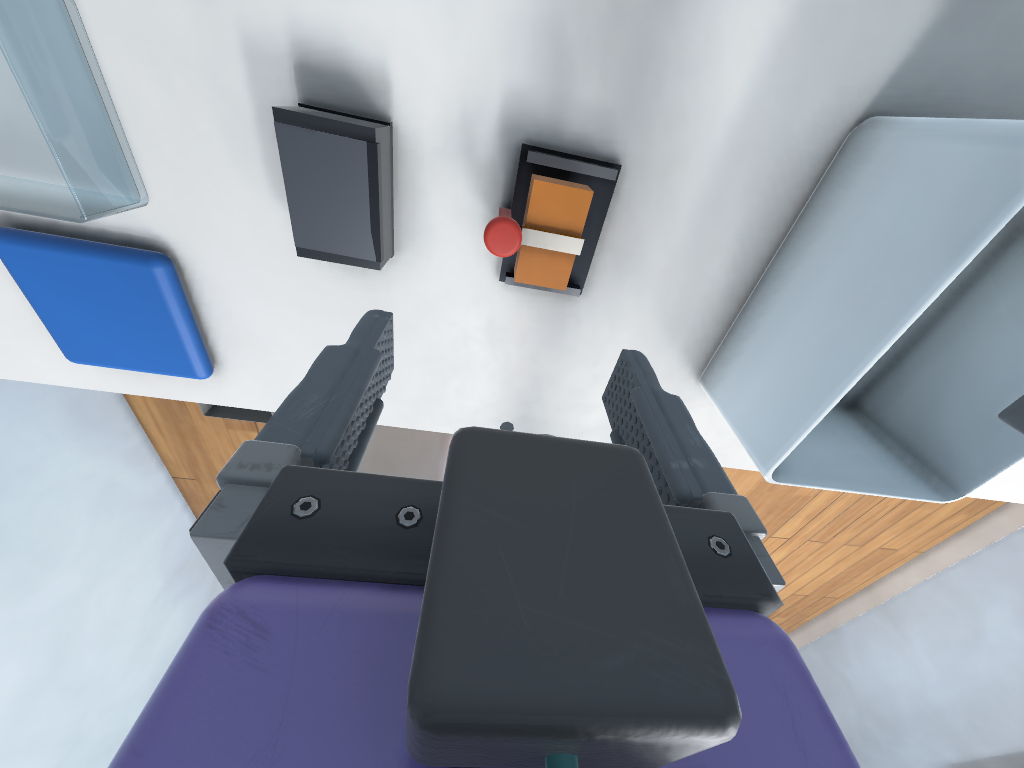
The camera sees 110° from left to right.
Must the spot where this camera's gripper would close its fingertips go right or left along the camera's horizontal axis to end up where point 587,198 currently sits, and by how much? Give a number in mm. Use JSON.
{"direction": "right", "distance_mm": 57}

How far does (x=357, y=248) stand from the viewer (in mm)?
283

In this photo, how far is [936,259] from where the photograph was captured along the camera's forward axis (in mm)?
212

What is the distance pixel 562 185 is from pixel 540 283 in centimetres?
7.4

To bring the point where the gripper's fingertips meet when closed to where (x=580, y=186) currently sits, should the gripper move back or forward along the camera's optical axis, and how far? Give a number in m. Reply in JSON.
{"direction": "forward", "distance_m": 0.114}

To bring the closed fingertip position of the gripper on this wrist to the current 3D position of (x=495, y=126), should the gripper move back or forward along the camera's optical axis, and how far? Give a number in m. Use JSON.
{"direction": "forward", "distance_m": 0.117}

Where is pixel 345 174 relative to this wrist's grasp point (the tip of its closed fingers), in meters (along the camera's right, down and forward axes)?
(-0.113, -0.134, 0.095)

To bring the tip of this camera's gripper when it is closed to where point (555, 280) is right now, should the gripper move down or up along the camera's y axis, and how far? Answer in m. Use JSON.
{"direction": "up", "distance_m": 0.075}

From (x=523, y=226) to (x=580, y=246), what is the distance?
1.82 inches

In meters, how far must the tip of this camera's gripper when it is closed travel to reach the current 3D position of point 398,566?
0.108

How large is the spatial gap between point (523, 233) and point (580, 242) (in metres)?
0.044

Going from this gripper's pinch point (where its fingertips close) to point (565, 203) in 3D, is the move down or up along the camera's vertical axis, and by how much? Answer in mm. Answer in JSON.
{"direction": "up", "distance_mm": 121}

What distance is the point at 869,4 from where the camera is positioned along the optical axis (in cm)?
23.8

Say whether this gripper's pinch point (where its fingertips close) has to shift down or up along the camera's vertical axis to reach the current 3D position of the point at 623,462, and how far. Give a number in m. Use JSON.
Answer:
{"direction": "down", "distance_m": 0.023}

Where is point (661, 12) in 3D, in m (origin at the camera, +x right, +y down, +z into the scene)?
(0.098, -0.244, 0.239)

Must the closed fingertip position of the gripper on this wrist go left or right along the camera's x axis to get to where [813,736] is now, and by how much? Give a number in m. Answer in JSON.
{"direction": "right", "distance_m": 0.044}

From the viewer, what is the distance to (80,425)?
4.494ft

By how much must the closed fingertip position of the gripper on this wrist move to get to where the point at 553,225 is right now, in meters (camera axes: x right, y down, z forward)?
(0.034, -0.109, 0.118)

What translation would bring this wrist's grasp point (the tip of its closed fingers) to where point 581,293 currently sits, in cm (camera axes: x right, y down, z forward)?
(6.9, -7.6, 19.2)

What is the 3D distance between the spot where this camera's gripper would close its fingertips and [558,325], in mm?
231
